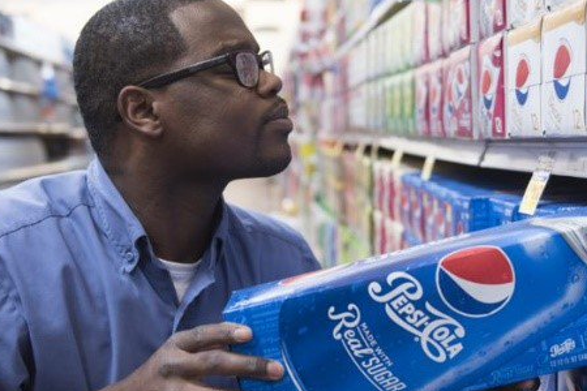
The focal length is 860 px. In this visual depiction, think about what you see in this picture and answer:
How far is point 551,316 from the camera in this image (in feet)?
3.72

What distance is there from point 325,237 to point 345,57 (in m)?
1.67

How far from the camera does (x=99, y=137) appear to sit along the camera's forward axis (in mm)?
1700

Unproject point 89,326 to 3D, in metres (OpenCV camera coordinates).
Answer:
(-0.35, 0.22, 1.47)

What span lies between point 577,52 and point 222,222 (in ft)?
2.41

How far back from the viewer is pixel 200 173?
1.61m

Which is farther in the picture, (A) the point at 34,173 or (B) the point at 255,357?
(A) the point at 34,173

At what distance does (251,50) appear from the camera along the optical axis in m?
1.64

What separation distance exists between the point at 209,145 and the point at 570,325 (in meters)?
0.73

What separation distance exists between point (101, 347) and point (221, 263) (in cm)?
33

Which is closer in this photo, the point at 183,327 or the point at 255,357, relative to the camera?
the point at 255,357

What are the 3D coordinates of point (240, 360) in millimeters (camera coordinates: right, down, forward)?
(-68, 211, 1100)

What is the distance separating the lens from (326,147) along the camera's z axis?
613 centimetres

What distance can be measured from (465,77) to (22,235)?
42.8 inches

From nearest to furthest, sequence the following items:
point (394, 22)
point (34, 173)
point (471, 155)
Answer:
point (471, 155), point (394, 22), point (34, 173)

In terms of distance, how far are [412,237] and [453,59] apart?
0.62m

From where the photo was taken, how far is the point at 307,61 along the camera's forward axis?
771 centimetres

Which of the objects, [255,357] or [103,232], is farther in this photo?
[103,232]

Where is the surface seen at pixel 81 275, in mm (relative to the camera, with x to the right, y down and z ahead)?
(-368, 139, 1492)

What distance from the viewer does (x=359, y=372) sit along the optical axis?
1.13 metres

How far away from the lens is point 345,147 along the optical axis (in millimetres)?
5394

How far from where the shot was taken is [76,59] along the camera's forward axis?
5.68ft

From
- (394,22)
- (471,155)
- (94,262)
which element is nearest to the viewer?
(94,262)
